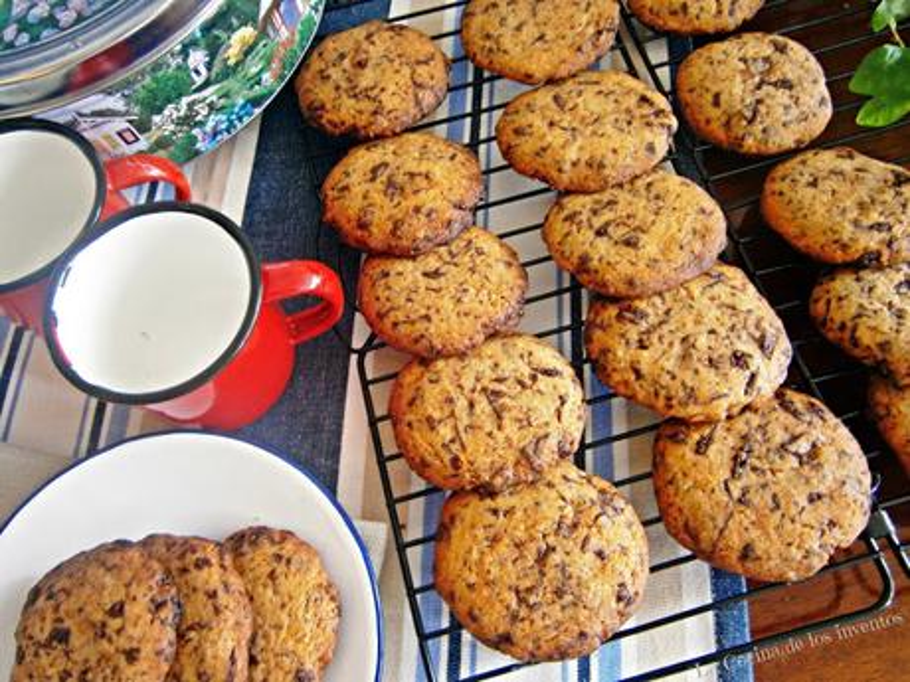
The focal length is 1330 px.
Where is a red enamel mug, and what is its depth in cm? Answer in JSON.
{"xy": [182, 317], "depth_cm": 49.1}
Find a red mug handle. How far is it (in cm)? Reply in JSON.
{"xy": [137, 176], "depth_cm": 51.5}
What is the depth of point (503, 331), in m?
0.516
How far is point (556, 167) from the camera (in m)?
0.535
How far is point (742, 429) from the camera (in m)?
0.487
